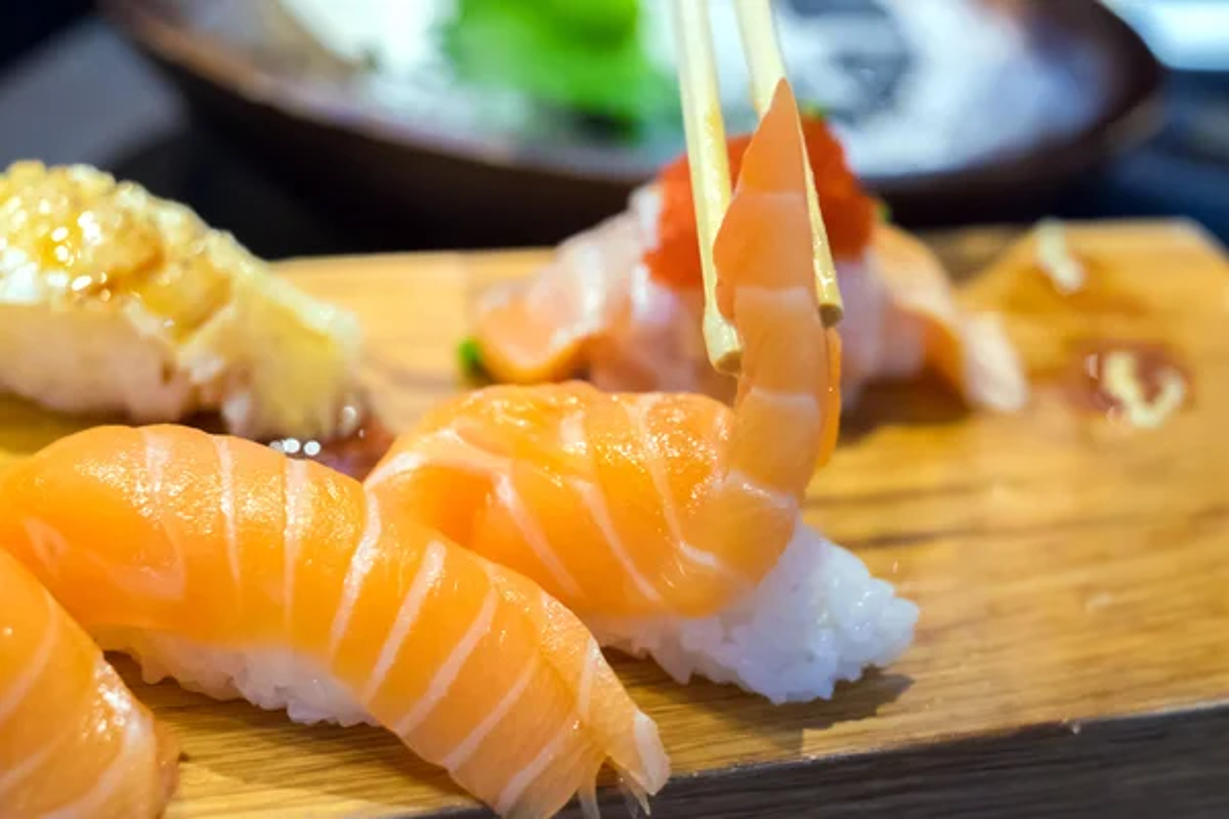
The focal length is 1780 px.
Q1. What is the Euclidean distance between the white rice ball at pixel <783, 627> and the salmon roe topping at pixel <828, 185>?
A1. 2.9 inches

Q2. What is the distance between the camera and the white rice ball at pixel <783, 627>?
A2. 8.7 inches

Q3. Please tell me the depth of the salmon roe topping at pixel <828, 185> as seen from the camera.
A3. 10.3 inches

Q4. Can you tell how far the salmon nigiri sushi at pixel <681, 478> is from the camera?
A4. 8.7 inches

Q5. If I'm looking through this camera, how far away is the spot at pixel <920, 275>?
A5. 11.5 inches

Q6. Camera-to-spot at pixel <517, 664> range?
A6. 8.1 inches

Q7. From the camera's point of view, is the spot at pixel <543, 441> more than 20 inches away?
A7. no

